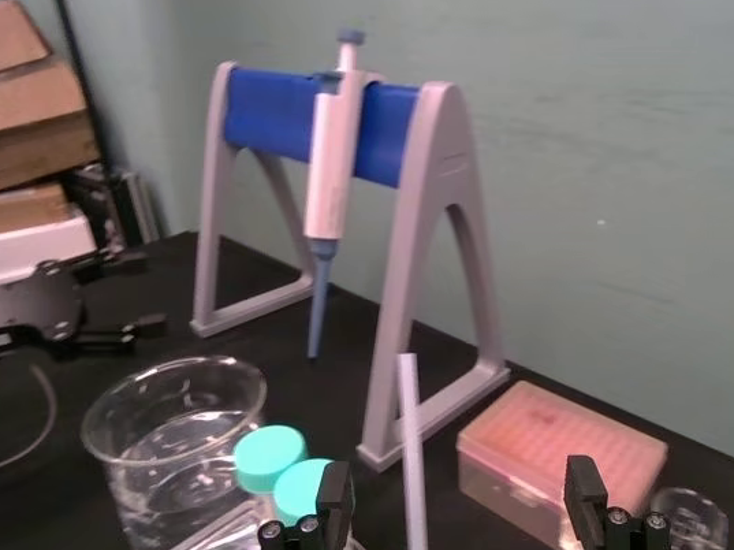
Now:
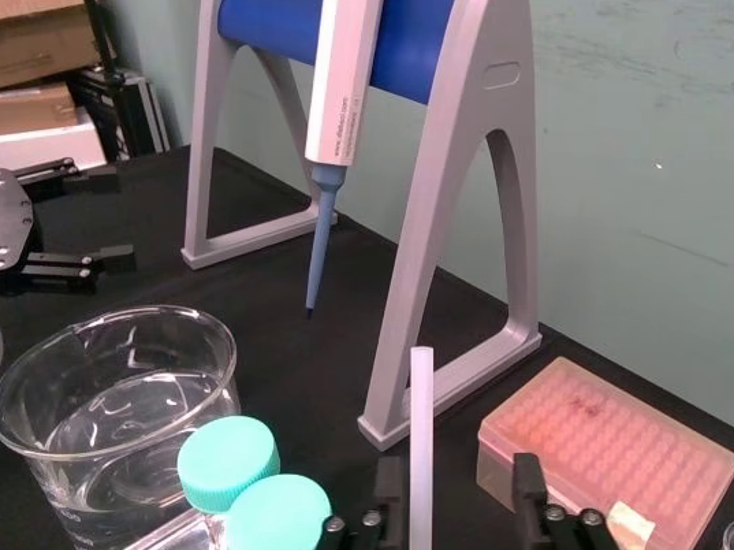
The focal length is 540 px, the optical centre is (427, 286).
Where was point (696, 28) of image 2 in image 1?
[615, 109]
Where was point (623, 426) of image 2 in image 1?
[575, 429]
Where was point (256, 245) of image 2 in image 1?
[256, 314]
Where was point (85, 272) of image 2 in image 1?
[127, 338]
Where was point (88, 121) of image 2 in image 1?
[79, 215]
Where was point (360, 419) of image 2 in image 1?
[359, 447]
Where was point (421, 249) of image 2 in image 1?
[401, 299]
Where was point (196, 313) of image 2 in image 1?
[233, 360]
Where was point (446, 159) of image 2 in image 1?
[415, 228]
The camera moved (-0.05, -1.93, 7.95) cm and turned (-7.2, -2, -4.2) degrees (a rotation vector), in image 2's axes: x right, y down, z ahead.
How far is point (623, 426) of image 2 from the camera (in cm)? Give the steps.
Match in image 1: (575, 429)
Lens distortion: small
With the camera's turn undone = (575, 429) rotated by (7.2, 2, 4.2) degrees = (583, 370)
Shift in y = 370 - 426 = -56 px
Pixels from centre = 370 - 286 = 84 px
Depth = (focal length · move down - pixels from centre · move ahead) / shift = (540 · (-1.93) - 84 · 7.95) / (-56) = (-1042.2 - 667.8) / (-56) = -1710 / (-56) = 30.5 cm
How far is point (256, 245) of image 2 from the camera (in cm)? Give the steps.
Match in image 1: (256, 314)
Lens distortion: small
With the camera's turn undone = (256, 314) rotated by (7.2, 2, 4.2) degrees = (277, 234)
Shift in x = 277 - 256 = 21 px
Pixels from centre = 277 - 427 = -150 px
Depth = (focal length · move right - pixels from centre · move ahead) / shift = (540 · (-0.05) - (-150) · 7.95) / 21 = (-27 - (-1192.5)) / 21 = 1165.5 / 21 = 55.5 cm
